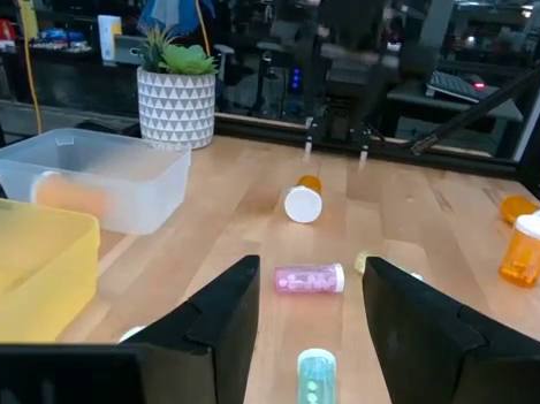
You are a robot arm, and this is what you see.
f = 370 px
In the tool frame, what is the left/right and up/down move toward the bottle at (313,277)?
2.0 centimetres right, then 11.9 centimetres down.
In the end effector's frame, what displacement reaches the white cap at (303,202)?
1.7 centimetres right, then 8.9 centimetres down, then 33.2 centimetres forward.
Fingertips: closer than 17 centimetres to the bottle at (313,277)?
No.
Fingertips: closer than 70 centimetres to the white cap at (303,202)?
Yes.
